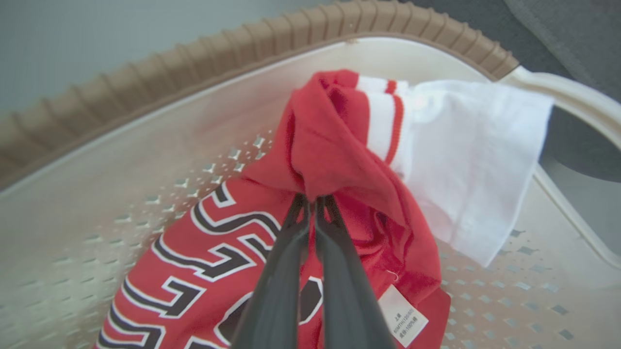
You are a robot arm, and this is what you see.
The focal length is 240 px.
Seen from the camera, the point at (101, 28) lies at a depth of 8 in.
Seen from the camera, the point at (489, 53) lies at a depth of 4 in.
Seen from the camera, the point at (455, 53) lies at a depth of 4 in.
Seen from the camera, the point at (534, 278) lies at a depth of 5 in.
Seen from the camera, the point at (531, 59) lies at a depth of 7 in.
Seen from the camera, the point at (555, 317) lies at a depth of 5 in.
